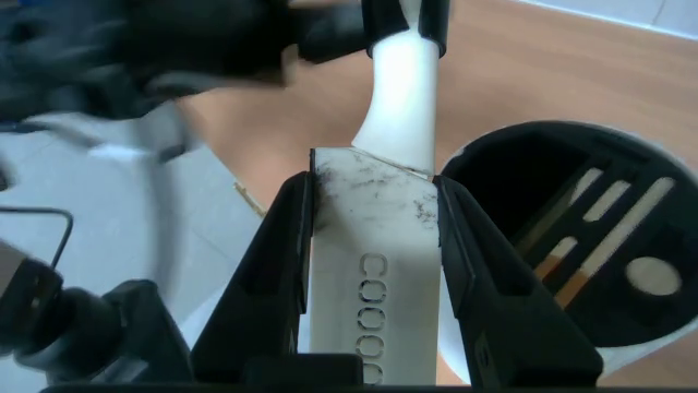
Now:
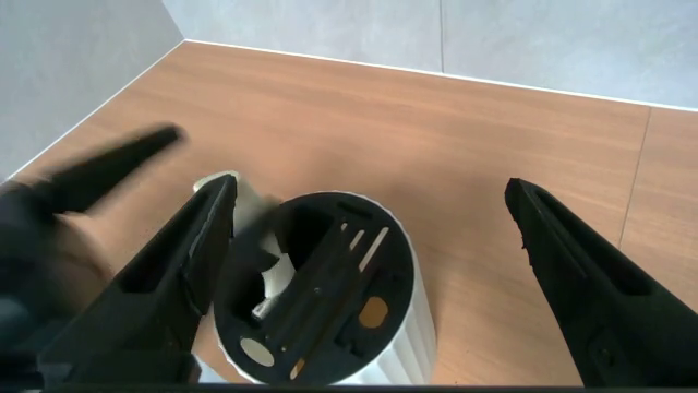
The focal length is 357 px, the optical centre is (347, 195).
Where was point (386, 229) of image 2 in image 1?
[672, 182]
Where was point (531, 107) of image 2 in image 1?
out of view
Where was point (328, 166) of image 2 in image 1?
[485, 113]
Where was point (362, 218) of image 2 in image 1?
[634, 163]
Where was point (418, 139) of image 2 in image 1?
[604, 101]
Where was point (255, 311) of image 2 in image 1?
hidden
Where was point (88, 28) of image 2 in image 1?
out of view
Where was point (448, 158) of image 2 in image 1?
[645, 130]
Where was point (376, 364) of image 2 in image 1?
[667, 344]
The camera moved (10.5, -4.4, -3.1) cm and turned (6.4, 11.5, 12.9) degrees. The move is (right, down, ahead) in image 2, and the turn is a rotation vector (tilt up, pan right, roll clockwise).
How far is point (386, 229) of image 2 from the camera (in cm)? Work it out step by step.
Match in image 1: (672, 182)
Lens distortion: small
Without the rotation = (672, 182) rotated by (-6.4, -11.5, -12.9) degrees = (554, 166)
Disparity in x = 554 - 386 = 168 px
Pixels from centre = 554 - 347 = 207 px
Depth = (focal length × move right - pixels from centre × move ahead) / disparity = (357 × 10.5 - 207 × (-3.1)) / 168 = (3748.5 - (-641.7)) / 168 = 4390.2 / 168 = 26.1 cm
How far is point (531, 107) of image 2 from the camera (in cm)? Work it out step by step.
Match in image 1: out of view, so can't triangulate
Estimated depth ≈ 59.0 cm
